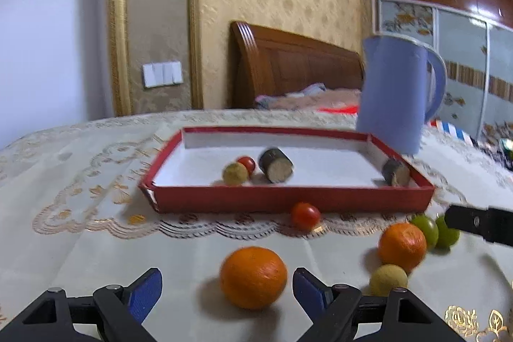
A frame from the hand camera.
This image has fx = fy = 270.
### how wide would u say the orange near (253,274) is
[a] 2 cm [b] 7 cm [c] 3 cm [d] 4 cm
[d]

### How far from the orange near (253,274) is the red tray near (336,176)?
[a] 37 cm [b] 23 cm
[b]

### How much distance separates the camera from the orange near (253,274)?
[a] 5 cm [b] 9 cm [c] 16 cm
[c]

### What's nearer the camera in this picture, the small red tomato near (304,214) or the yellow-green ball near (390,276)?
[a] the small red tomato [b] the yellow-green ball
[b]

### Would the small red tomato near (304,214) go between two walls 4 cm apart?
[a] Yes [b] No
[a]

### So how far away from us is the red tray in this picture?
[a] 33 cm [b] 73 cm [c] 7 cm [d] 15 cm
[a]

